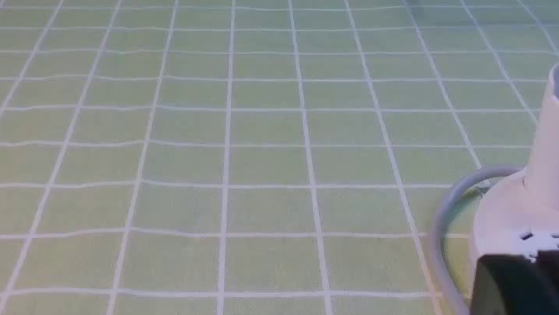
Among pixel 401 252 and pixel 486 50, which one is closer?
pixel 401 252

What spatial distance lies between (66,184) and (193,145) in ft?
0.257

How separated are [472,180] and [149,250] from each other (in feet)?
0.587

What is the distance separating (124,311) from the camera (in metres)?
0.319

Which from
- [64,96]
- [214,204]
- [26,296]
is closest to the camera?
[26,296]

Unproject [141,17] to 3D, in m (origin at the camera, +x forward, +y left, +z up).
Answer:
(0.566, 0.112, 0.114)

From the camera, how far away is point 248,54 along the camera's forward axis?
51.9 centimetres

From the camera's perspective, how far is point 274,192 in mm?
388

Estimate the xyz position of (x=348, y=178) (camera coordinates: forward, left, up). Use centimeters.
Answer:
(39.9, -3.9, -1.2)

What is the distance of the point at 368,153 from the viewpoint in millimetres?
419

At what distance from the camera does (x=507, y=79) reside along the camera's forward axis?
1.612 feet

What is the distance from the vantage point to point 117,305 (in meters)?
0.321

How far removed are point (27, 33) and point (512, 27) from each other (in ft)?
1.247

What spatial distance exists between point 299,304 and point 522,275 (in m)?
0.223

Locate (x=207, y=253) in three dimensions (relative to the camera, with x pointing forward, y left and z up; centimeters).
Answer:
(34.9, 3.5, -4.8)

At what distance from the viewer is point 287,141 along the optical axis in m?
0.429

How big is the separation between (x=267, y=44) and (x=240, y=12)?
61 millimetres

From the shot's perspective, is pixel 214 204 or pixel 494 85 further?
pixel 494 85

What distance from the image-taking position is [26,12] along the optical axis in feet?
1.869

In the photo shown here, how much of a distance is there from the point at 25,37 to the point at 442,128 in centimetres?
32.0

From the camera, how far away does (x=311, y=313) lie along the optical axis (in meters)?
0.319

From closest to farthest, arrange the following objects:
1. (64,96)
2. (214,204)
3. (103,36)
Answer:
(214,204)
(64,96)
(103,36)

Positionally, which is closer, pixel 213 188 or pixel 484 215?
pixel 484 215
